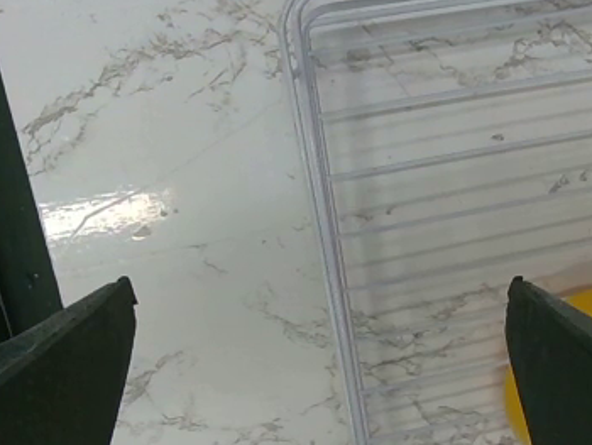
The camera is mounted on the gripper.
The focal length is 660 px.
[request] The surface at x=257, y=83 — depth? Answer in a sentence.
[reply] The depth is 32.4 centimeters.
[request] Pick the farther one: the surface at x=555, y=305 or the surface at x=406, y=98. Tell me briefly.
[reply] Farther: the surface at x=406, y=98
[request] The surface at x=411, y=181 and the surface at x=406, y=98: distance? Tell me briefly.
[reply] approx 4.3 centimeters
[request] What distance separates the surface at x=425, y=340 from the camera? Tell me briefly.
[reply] Maybe 37.2 centimeters.
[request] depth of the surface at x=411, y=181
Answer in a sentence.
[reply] The depth is 34.6 centimeters.
